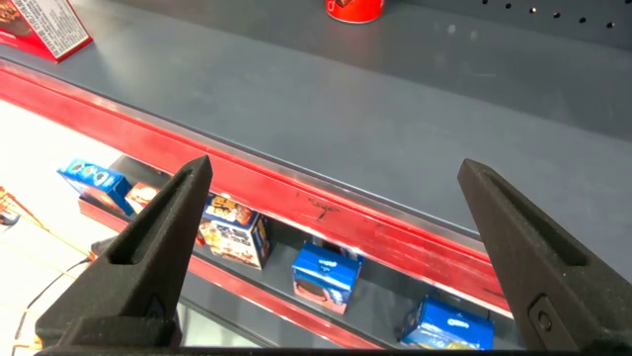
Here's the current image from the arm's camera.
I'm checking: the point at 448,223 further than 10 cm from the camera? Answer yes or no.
Yes.
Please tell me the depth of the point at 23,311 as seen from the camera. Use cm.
104.5 cm.
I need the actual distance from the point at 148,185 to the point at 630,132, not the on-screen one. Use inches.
28.1 in.
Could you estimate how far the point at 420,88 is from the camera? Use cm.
32.8 cm.
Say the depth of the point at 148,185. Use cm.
64.0 cm.
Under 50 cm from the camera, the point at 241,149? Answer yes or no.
Yes.
